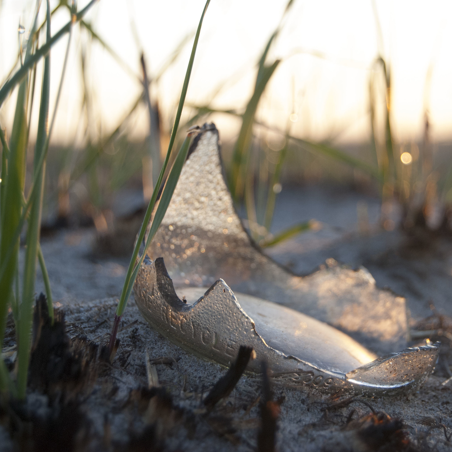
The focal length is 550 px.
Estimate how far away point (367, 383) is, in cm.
11.1
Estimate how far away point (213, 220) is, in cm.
14.4
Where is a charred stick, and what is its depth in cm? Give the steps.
Pixel: (229, 378)
Edges: (206, 409), (251, 347)
Size in the image = √((251 - 206)² + (409 - 347)²) = 77 px
Physical size ≈ 1.4 cm
Depth = focal length · physical size / size in the image = 550 · 1.4 / 77 = 10.0 cm
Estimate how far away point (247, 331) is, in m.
0.103
